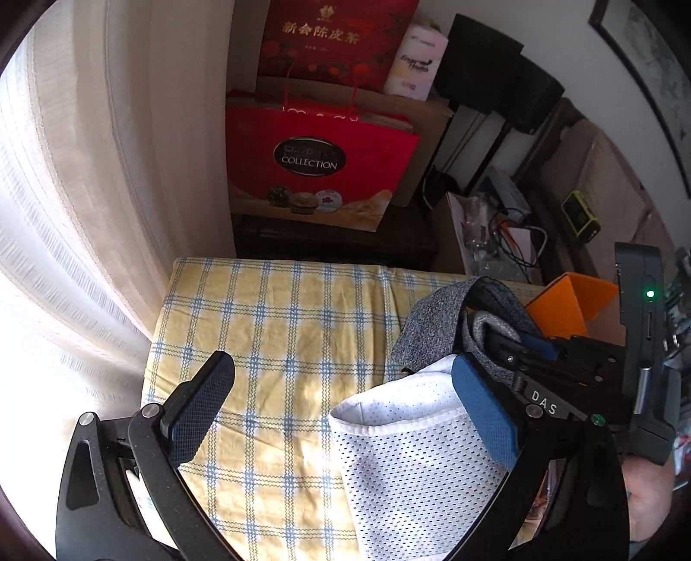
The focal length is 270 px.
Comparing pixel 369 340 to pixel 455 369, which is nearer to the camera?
pixel 455 369

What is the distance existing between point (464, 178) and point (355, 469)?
998 millimetres

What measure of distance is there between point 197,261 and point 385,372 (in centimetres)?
20.2

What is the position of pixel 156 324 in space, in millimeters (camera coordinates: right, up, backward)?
(-165, -41, -192)

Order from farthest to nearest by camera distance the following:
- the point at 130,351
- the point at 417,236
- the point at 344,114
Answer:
the point at 417,236 → the point at 344,114 → the point at 130,351

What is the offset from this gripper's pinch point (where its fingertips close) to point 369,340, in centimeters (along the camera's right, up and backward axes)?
(2.2, -1.9, -9.3)

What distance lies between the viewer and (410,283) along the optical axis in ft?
0.882

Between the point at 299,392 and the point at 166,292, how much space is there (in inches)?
5.96

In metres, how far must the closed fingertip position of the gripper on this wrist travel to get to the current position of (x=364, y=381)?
0.090

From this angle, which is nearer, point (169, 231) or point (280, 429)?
point (280, 429)

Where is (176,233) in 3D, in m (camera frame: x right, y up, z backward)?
(-0.227, 0.061, -0.309)

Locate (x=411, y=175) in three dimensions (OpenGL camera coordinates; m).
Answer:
(0.149, 0.225, -0.541)

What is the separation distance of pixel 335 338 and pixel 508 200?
2.725 ft

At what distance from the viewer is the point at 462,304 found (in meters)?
0.186

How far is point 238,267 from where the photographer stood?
0.236 m

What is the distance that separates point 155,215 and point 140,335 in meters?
0.147

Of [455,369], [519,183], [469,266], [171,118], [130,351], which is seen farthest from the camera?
[519,183]

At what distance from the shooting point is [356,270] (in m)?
0.261

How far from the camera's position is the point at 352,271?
26.0 cm

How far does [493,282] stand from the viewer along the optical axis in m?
0.213

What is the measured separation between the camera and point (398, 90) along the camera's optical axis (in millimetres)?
414

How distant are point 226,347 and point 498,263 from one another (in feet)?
1.744

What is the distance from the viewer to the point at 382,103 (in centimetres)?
39.0

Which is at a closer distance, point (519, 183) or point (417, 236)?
point (417, 236)

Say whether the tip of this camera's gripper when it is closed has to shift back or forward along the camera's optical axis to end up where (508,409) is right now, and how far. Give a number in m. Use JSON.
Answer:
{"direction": "back", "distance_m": 0.064}

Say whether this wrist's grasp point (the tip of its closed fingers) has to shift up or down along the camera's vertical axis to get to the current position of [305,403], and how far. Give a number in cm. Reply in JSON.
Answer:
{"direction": "down", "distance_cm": 6.1}

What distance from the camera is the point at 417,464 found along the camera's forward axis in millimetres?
133
